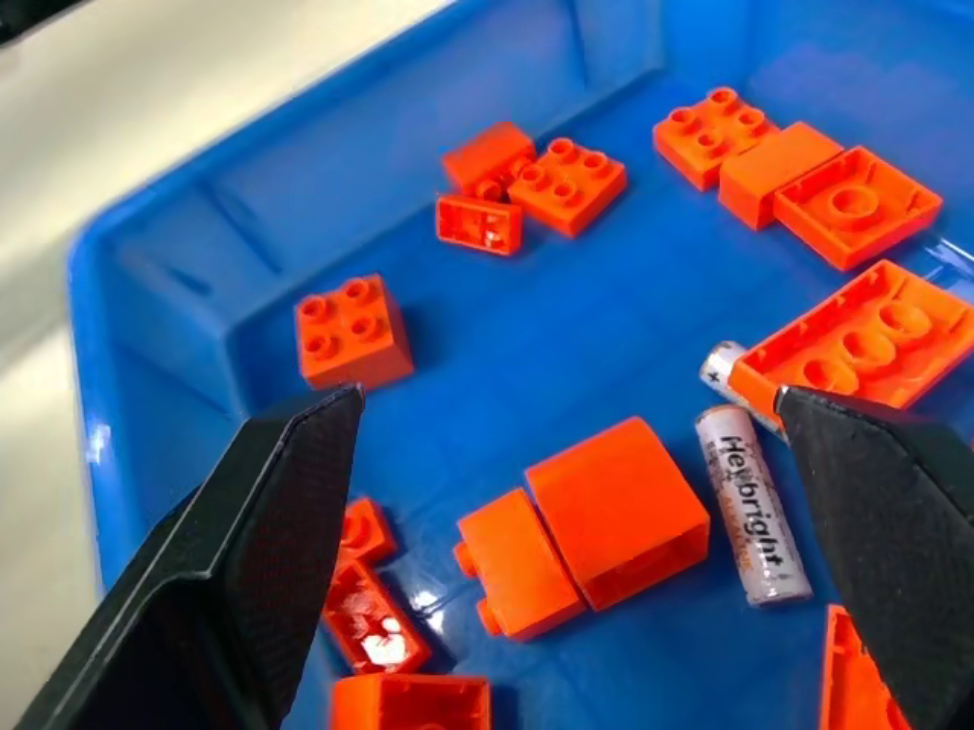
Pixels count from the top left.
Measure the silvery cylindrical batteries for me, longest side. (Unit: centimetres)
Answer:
4.8
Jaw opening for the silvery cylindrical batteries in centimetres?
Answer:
1.4
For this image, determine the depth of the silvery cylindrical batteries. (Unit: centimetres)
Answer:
14.4
